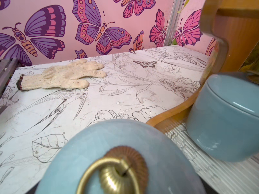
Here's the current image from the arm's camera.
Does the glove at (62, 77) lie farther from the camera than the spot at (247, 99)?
Yes
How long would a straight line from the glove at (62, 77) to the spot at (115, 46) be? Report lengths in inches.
Looks like 13.3 in.
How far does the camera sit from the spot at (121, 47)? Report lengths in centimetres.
Maybe 54.6 cm.
